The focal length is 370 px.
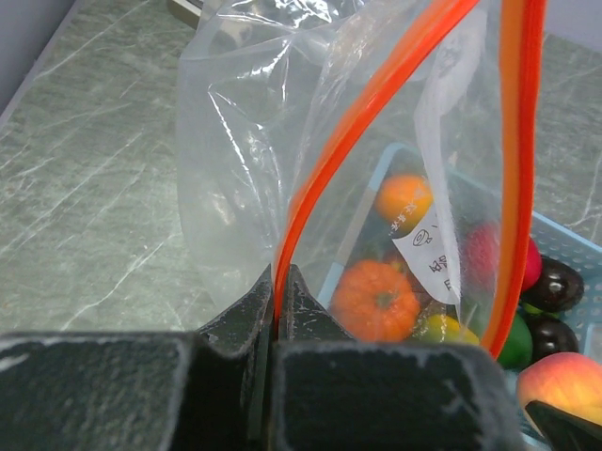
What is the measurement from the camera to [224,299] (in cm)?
37.4

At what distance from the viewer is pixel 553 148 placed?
0.512 meters

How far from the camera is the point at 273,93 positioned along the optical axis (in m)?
0.291

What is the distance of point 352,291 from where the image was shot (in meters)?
0.228

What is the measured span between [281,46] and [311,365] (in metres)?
0.305

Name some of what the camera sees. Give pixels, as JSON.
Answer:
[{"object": "clear bag", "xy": [245, 160]}]

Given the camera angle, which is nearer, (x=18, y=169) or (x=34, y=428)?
(x=34, y=428)

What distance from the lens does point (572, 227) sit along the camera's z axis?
1.574ft

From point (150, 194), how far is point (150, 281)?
0.308ft

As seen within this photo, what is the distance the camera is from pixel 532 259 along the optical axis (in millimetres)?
367

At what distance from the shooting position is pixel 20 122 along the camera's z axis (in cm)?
38.9

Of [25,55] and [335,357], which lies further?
[25,55]

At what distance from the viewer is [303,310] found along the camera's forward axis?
10.7cm

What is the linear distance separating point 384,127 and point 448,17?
197 millimetres

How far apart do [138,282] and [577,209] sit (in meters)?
0.553

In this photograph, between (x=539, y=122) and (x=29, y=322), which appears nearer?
(x=29, y=322)

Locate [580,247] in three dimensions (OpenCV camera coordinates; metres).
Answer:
(0.295, 0.021, 0.382)

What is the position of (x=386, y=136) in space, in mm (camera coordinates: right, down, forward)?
(61, -64, 259)
